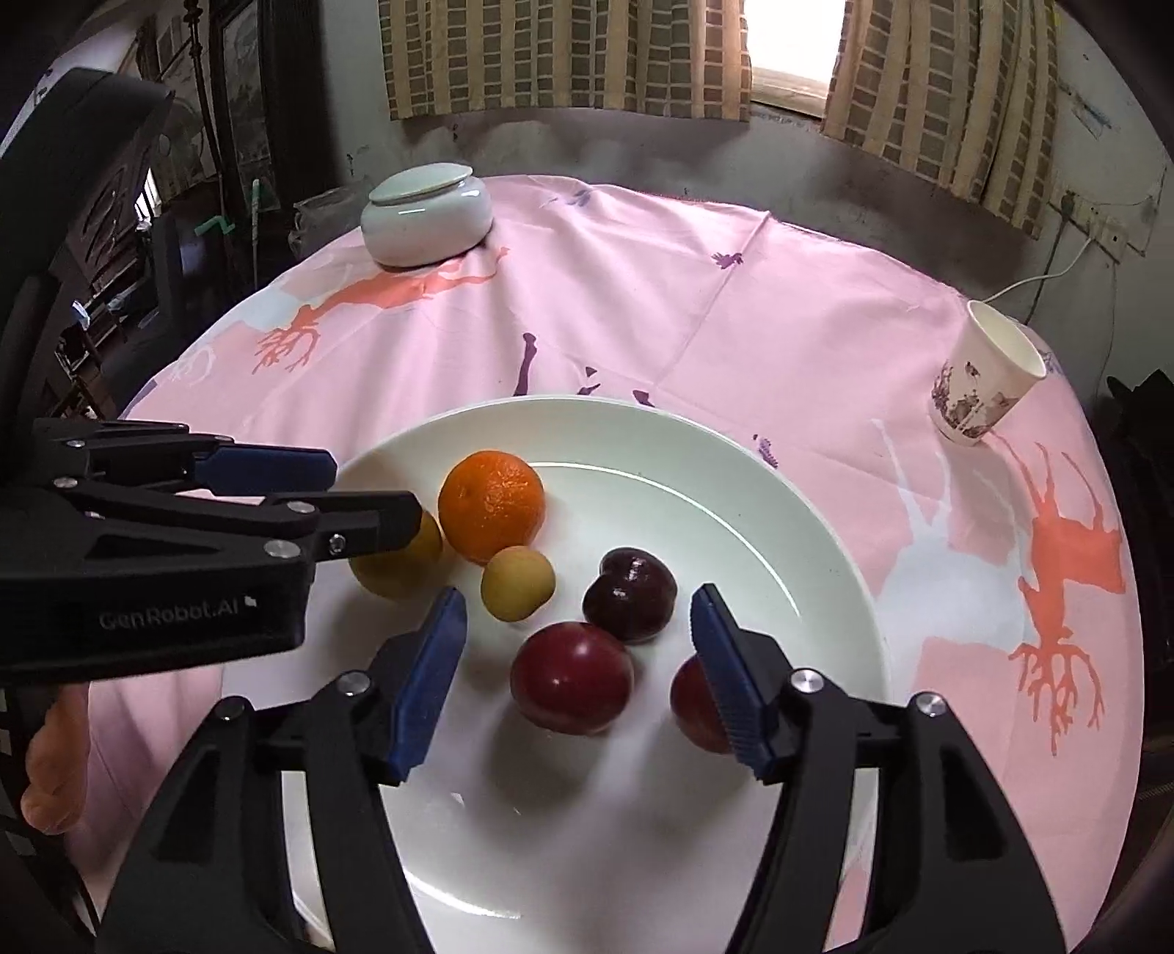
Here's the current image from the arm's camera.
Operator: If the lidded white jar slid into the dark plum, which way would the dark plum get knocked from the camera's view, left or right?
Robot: Right.
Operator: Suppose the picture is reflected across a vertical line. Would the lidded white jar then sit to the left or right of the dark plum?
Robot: Right.
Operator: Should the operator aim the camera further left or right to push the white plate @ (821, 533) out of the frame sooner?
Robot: Left.
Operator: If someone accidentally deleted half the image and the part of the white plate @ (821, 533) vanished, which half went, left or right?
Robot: Right.
